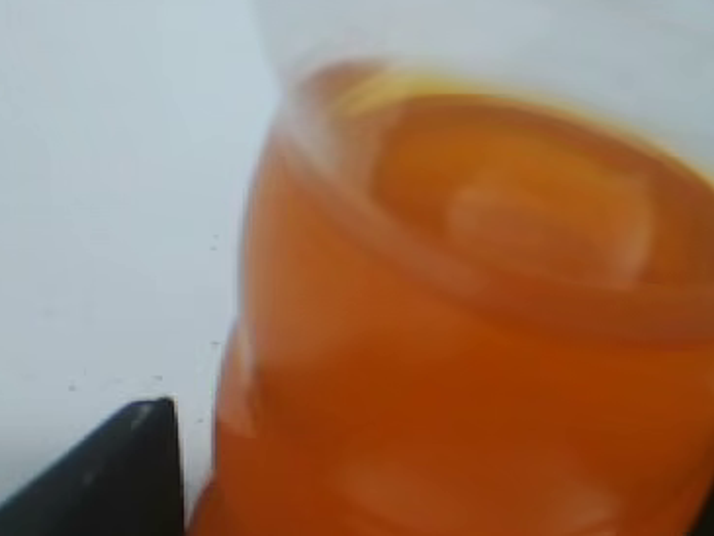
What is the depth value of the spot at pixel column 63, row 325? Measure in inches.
8 in.
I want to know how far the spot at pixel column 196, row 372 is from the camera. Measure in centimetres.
20 cm.
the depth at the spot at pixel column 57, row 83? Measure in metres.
0.28 m.
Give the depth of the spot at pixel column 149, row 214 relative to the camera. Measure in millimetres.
237 mm.
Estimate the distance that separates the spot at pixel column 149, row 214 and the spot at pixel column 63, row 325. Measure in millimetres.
42 mm.
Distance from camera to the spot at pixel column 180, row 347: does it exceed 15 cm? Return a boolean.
True
